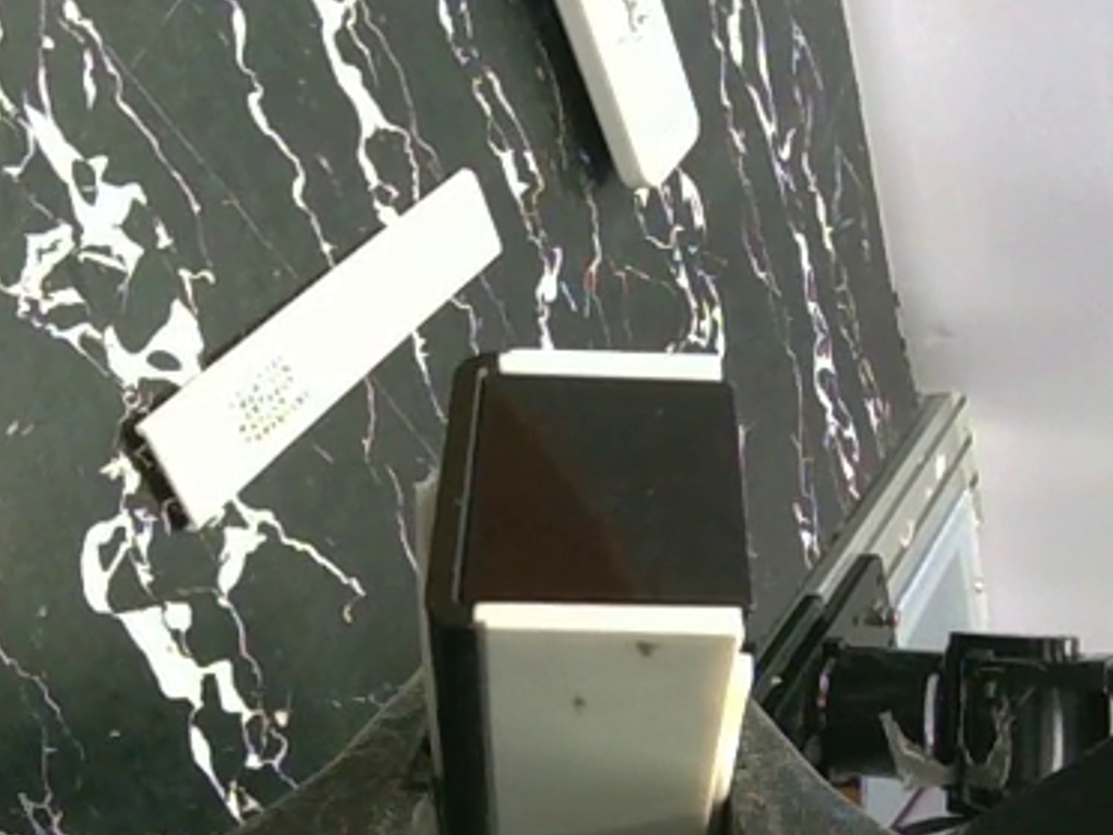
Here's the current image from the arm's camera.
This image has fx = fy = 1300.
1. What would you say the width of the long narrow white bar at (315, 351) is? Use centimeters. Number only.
2.7
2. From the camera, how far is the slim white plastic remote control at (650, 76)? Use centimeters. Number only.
45.4
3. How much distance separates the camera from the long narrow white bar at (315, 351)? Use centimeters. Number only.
34.0
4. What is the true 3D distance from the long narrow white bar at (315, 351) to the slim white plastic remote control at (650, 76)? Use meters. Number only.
0.185
